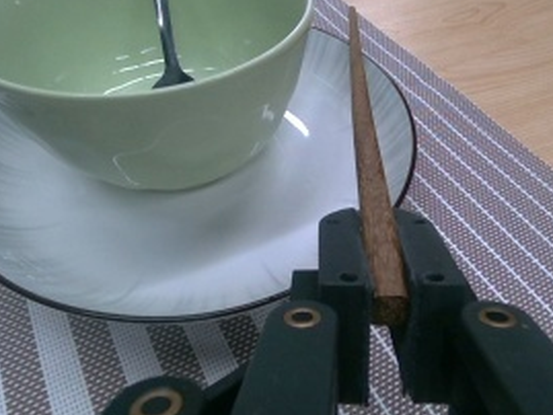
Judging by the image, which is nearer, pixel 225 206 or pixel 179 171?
pixel 179 171

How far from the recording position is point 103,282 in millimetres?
161

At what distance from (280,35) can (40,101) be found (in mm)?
101

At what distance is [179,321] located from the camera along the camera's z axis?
0.128 metres

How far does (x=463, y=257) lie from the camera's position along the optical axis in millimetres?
176

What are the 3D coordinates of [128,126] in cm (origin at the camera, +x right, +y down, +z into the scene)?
(-4.2, -2.3, 13.5)

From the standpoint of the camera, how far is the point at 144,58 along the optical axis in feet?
0.718

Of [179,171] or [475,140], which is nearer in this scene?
[179,171]

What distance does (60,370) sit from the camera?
15.3cm

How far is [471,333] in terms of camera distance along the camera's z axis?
6.6 cm

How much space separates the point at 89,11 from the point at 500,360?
0.689 ft

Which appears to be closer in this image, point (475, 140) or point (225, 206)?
point (225, 206)

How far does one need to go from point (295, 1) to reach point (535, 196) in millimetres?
138

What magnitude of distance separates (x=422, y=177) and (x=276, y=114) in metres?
0.080

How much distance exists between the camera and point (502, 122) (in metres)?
0.231

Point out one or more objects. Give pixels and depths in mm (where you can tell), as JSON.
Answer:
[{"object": "white plate", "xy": [95, 253], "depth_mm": 173}, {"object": "pale green bowl", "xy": [130, 68], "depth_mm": 217}, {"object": "metal spoon", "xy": [165, 38], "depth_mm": 200}, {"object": "brown wooden chopstick", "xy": [369, 151]}, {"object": "striped grey placemat", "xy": [525, 253], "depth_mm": 176}]

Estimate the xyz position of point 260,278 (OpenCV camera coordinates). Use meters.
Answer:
(-0.005, 0.025, 0.160)

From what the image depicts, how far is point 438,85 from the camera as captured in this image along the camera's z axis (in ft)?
0.831
